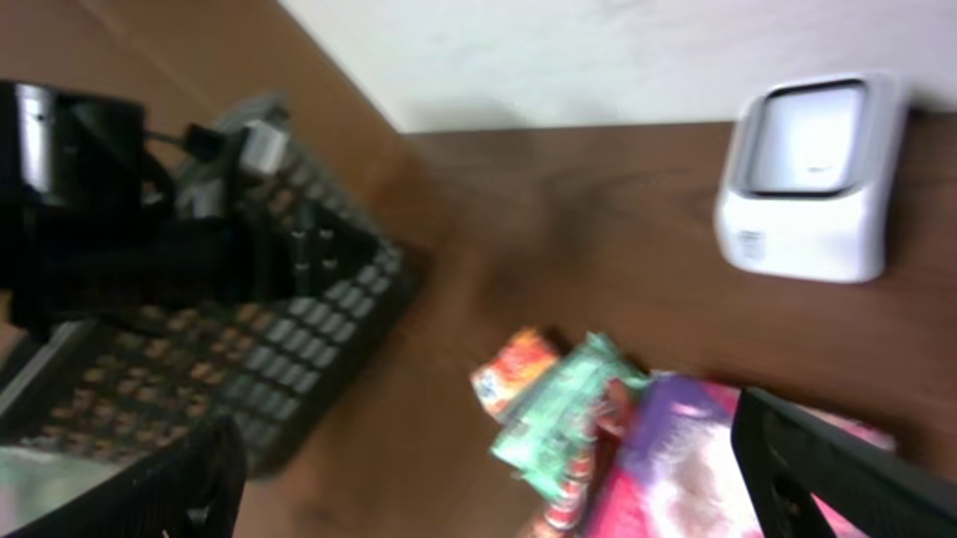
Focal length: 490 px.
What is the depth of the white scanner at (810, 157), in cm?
32.8
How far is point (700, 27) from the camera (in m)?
0.41
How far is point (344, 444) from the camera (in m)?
0.54
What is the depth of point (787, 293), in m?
0.35
